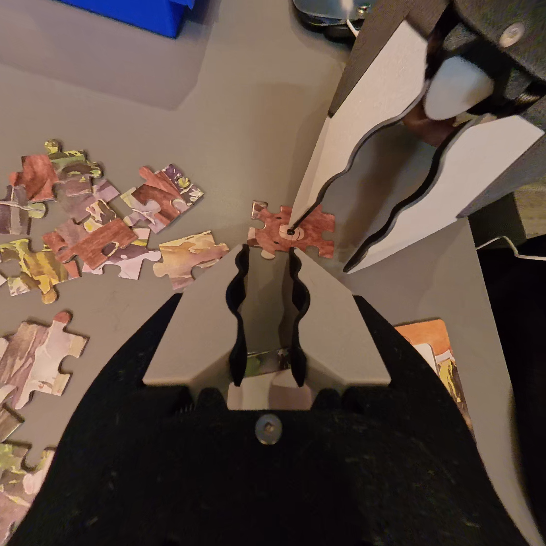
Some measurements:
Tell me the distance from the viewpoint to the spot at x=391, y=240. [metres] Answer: 0.127
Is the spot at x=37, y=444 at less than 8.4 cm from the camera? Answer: Nope.
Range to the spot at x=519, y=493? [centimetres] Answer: 15.7
